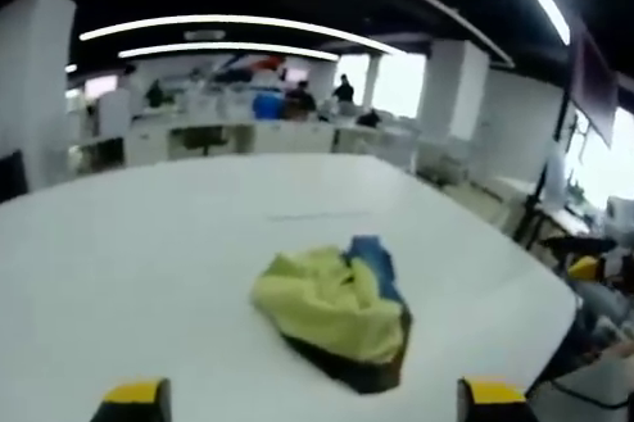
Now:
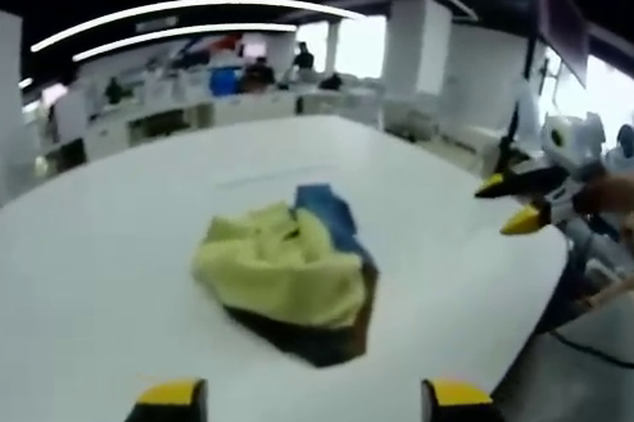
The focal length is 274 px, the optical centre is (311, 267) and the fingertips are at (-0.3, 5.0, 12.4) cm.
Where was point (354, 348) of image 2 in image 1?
[390, 380]
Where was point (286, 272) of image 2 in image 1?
[344, 315]
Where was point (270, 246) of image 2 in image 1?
[329, 289]
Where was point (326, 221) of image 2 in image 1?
[375, 271]
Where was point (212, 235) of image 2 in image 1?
[273, 269]
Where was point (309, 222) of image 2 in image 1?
[363, 271]
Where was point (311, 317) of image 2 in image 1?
[359, 353]
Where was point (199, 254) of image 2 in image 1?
[259, 285]
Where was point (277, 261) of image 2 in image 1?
[335, 303]
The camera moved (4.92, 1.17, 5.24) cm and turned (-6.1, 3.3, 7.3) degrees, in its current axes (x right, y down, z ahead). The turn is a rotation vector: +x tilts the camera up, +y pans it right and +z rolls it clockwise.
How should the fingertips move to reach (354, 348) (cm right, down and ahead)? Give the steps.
Same point in image 1: (390, 380)
Lens distortion: too large to triangulate
Estimated depth ≈ 27.1 cm
Right of the camera ≈ 4.4 cm
Down from the camera ≈ 8.4 cm
Offset = (right, down, depth) − fingertips = (4.4, 8.4, 27.1) − (-0.3, 5.0, 12.4) = (4.7, 3.4, 14.7) cm
Between the fingers? no
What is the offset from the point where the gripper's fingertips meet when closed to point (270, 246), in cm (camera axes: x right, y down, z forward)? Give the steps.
Same point in image 1: (329, 289)
Lens distortion: small
Without the rotation = (329, 289) rotated by (6.1, -3.3, -7.3) degrees = (314, 258)
Disparity in x = 314 − 270 = 44 px
Pixels from centre = 314 − 311 = 3 px
Depth = (focal length × move right − pixels from centre × move ahead) / disparity = (274 × 4.92 − 3 × 5.24) / 44 = (1348.08 − 15.72) / 44 = 1332.36 / 44 = 30.3 cm
Right of the camera = (x − centre x) × depth / focal length = (270 − 311) × 30.3 / 274 = -4.5 cm
Down from the camera = (y − centre y) × depth / focal length = (246 − 267) × 30.3 / 274 = -2.3 cm
Offset = (right, down, depth) − fingertips = (-4.5, -2.3, 30.3) − (-0.3, 5.0, 12.4) = (-4.2, -7.3, 17.9) cm
Between the fingers? no
